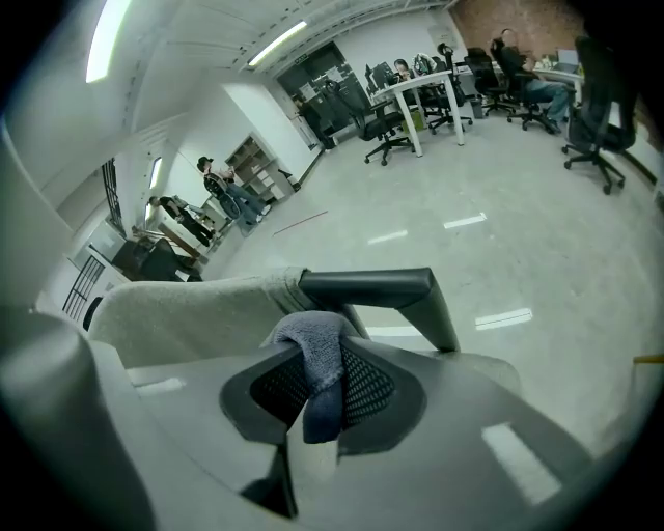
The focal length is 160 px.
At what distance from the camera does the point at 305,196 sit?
2.226 metres

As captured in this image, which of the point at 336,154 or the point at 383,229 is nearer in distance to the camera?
the point at 383,229

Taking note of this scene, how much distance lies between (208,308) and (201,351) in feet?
0.223

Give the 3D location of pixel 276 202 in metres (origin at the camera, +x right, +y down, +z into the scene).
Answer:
(-1.034, -1.160, 2.879)

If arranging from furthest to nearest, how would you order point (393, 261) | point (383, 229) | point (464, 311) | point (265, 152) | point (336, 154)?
1. point (336, 154)
2. point (265, 152)
3. point (383, 229)
4. point (393, 261)
5. point (464, 311)

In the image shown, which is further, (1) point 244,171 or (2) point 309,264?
(1) point 244,171

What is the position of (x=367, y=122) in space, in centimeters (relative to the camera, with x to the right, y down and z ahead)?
(43.1, -156.6, 139.9)

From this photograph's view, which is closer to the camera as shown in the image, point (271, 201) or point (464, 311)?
point (464, 311)

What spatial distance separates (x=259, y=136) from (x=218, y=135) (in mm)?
882

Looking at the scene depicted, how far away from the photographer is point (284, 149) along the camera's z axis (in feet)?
8.350

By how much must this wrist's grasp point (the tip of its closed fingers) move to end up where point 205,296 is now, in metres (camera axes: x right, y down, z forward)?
(-0.147, -0.010, 0.058)

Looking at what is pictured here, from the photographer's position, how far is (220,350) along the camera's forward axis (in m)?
0.186

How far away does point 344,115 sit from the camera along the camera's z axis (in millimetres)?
3225

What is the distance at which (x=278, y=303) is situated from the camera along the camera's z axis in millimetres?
160

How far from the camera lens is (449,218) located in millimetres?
801

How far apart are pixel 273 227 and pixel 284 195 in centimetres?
83.4

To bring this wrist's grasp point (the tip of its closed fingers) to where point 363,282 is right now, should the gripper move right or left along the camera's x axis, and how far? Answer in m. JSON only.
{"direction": "right", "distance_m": 0.030}

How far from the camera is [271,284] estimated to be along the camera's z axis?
150 mm

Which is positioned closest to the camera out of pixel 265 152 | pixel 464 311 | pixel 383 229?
pixel 464 311

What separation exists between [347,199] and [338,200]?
4.36 inches

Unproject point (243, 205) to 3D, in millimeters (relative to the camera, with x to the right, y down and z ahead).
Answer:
(-1494, -977, 2447)

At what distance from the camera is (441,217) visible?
83.7cm

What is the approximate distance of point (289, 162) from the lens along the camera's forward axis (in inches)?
102.95

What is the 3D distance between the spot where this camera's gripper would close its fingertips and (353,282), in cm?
4.5

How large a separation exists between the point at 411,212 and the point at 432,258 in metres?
0.421

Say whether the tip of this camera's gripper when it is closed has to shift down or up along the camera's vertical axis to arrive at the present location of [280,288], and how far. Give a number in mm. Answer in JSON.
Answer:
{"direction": "up", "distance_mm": 27}

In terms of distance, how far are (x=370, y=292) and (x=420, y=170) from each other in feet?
5.295
